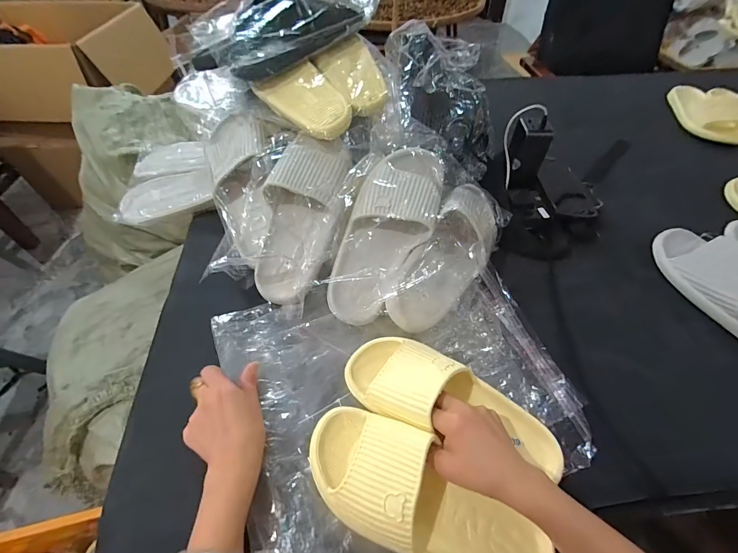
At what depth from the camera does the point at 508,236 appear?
58.6 centimetres

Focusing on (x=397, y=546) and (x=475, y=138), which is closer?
(x=397, y=546)

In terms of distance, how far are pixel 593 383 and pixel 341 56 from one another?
2.236 feet

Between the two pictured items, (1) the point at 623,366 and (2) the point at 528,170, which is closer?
(1) the point at 623,366

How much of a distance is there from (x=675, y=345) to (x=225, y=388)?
610mm

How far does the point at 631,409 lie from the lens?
1.627 feet

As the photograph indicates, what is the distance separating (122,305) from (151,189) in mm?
419

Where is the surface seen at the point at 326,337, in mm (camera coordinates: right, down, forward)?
(-58, 82, 471)

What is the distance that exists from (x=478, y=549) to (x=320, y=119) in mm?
560

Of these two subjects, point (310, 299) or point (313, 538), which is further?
point (310, 299)

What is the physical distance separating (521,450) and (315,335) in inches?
11.08

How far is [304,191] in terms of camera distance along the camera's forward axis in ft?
1.630

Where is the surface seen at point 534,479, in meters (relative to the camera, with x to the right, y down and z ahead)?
(0.151, 0.186, 0.318)

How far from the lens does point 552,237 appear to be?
573mm

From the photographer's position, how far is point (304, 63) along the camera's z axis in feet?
1.936

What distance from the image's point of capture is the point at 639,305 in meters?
0.535

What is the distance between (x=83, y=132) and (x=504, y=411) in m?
1.316

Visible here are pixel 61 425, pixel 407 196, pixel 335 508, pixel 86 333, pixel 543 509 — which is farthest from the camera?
pixel 86 333

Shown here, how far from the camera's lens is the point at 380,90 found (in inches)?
22.83

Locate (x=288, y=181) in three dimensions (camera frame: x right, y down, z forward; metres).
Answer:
(-0.116, -0.137, 0.500)

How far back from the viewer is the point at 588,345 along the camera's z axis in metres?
0.531

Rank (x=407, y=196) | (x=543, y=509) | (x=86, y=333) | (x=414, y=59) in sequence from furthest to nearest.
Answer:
(x=86, y=333)
(x=414, y=59)
(x=407, y=196)
(x=543, y=509)

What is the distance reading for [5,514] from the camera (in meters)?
0.997
